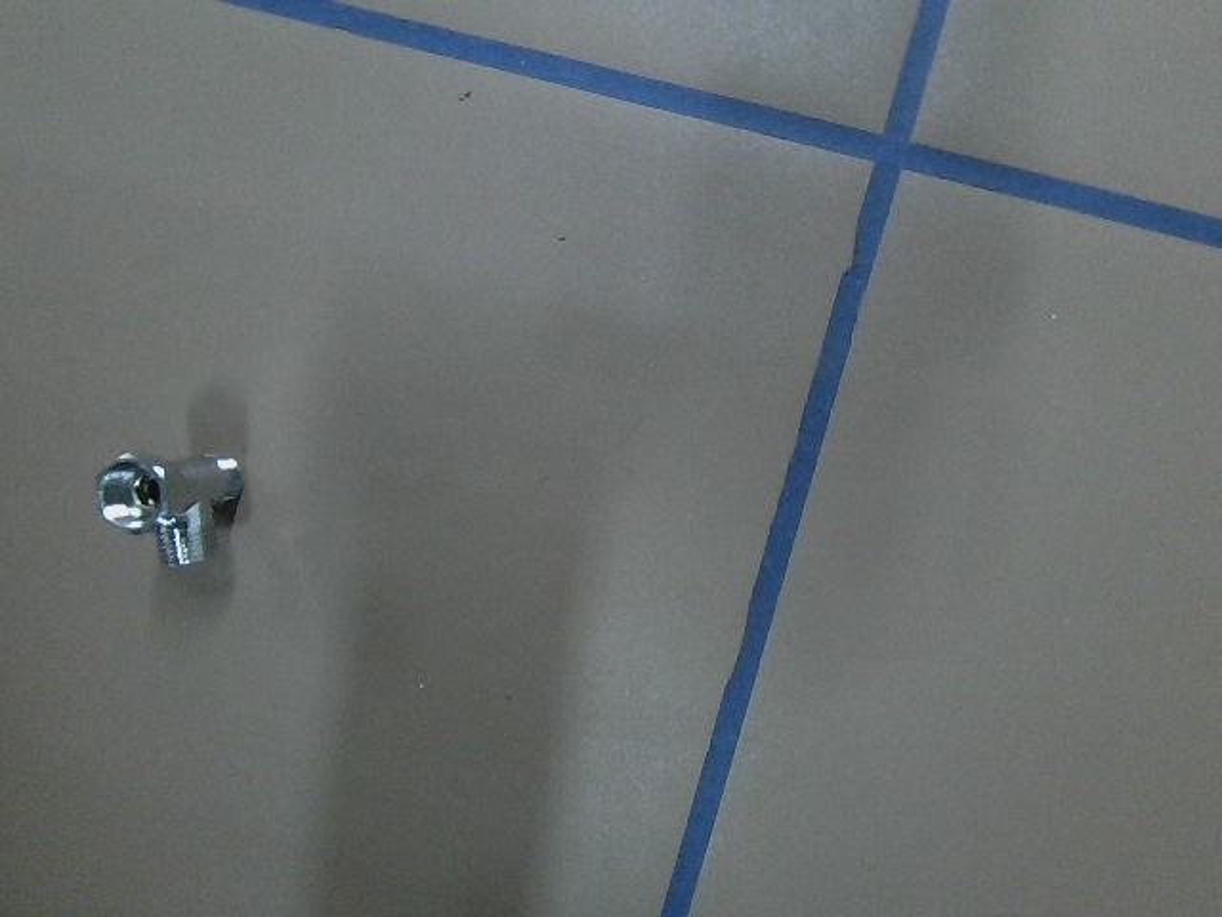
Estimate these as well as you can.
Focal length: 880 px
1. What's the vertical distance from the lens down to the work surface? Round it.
33 cm.
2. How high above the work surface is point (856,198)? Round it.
0 cm.
